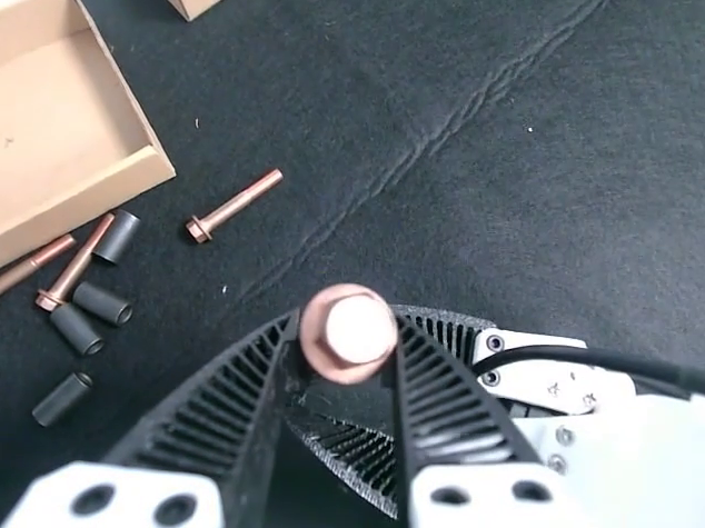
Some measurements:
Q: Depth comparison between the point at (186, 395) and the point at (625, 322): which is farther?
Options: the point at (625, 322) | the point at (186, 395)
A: the point at (625, 322)
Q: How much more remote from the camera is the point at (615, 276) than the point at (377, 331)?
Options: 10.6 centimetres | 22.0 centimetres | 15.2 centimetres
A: 22.0 centimetres
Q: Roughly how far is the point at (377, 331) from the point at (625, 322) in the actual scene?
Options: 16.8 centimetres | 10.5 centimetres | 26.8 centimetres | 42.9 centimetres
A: 26.8 centimetres
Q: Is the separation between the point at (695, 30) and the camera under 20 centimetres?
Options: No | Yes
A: No
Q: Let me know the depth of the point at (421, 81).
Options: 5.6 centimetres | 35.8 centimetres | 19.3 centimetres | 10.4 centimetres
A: 35.8 centimetres
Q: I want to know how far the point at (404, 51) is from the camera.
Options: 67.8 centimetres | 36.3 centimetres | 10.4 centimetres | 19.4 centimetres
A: 36.3 centimetres
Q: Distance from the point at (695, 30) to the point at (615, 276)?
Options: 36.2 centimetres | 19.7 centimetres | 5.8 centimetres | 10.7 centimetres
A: 19.7 centimetres
